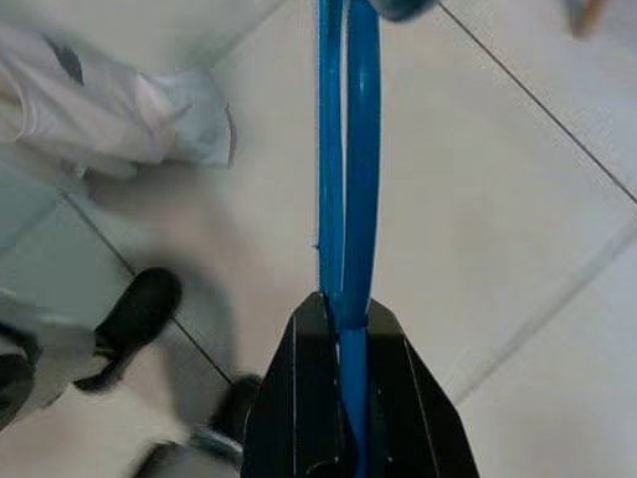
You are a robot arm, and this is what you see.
So how far away from us is the point at (x=374, y=411) in this picture?
=> 7.3 cm
For this image, is the point at (x=243, y=106) less than 100 cm away from the camera?
=> Yes
Distance between the point at (x=556, y=175) and the point at (x=183, y=128) please
=> 52.4 cm
ok so the point at (x=556, y=175) and the point at (x=9, y=379), which one is further away from the camera in this shot
=> The point at (x=556, y=175)
